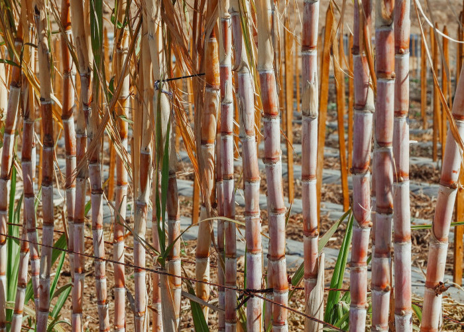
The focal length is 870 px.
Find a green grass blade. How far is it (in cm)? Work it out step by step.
Pixel: (339, 274)
Endpoints: (328, 322), (352, 216)
Size in the image = sqrt((352 - 328)^2 + (322 - 216)^2) = 109 px
Real size ≈ 26.0 cm
Depth = focal length * real size / size in the image = 870 * 26.0 / 109 = 207.5 cm
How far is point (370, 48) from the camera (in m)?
1.499
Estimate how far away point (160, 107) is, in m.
1.756
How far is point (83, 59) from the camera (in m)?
1.909
